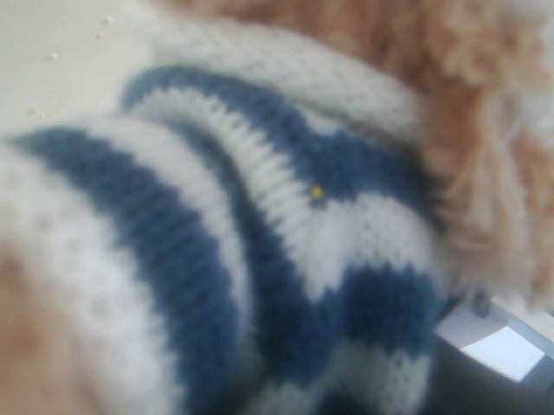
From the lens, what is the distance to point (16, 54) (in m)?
0.152

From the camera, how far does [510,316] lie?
0.889 ft

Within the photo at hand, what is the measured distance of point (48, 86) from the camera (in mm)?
161

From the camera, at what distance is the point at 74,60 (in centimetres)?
16.0

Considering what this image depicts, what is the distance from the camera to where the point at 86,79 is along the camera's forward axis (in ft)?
0.543

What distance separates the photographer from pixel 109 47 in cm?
16.4

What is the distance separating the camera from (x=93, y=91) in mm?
168
